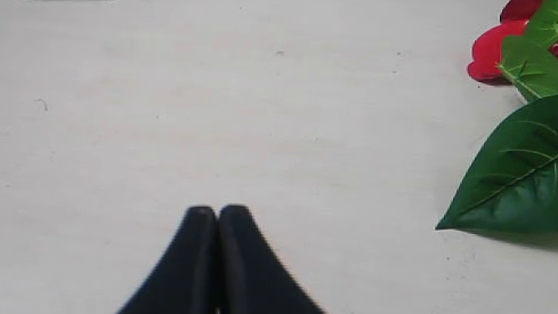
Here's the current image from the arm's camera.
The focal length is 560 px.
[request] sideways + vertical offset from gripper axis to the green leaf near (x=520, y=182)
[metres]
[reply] 0.181m right and 0.091m down
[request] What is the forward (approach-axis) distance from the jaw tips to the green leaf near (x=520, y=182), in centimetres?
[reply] around 19.5cm
